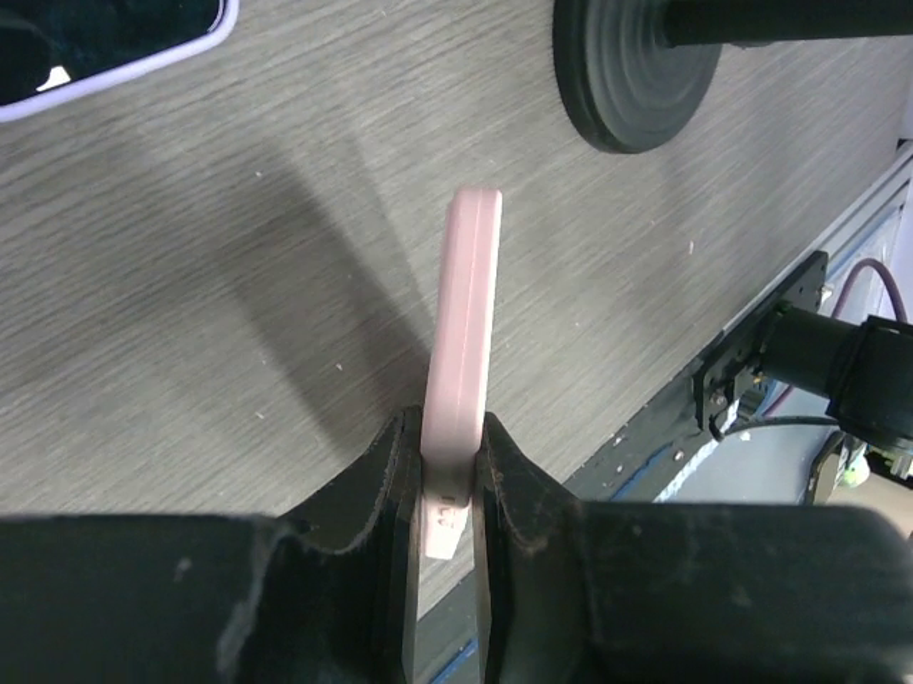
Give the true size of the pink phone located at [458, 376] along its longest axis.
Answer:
Around 97 millimetres long.
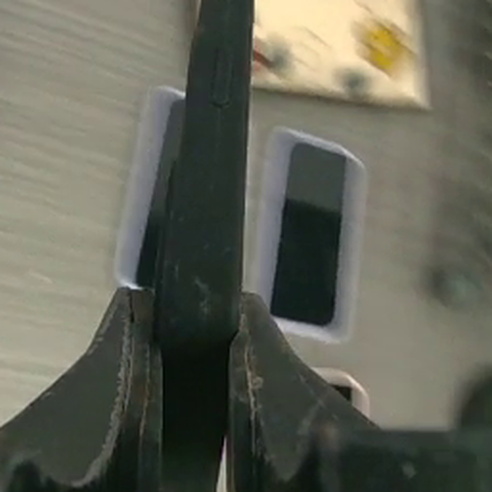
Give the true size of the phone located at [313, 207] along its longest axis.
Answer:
Around 151 millimetres long.
